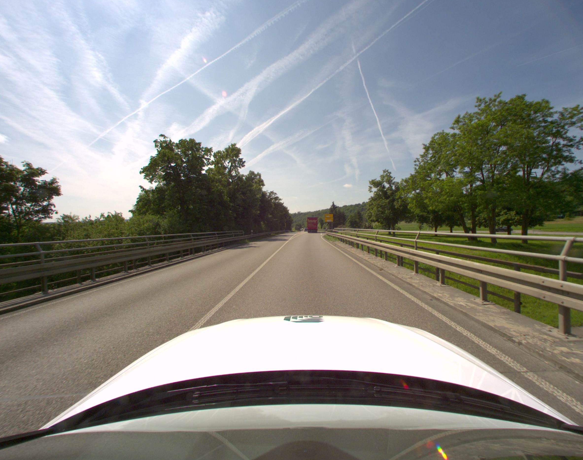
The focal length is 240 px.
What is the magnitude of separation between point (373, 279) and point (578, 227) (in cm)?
9245

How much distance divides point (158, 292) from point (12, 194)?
16.3 m

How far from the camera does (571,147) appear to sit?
2458 cm

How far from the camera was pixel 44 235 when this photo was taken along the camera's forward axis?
47.2 ft

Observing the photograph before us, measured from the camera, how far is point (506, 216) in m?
38.4

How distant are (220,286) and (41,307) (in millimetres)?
3556

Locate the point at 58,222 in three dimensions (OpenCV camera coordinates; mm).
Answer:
(-15194, -506, 16137)

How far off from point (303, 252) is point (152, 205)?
46.8 feet

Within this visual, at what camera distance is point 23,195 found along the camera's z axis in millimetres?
16236

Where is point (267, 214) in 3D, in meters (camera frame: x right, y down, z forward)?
(-5.41, -3.61, 54.97)

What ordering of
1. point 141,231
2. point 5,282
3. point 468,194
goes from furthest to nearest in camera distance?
point 468,194 > point 141,231 > point 5,282

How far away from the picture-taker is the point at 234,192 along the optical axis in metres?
31.0

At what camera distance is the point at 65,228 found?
581 inches

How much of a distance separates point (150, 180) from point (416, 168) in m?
30.9

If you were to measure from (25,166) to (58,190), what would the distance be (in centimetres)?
199

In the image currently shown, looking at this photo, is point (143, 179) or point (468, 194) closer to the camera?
point (143, 179)

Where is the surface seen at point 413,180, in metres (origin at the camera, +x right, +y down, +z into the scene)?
(15.87, -6.31, 30.35)

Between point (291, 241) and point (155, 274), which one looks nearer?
point (155, 274)

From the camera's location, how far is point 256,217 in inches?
1650

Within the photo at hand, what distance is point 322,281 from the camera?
654cm

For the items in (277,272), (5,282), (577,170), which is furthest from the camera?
(577,170)

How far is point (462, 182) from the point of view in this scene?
2270 centimetres

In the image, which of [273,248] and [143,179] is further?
[143,179]
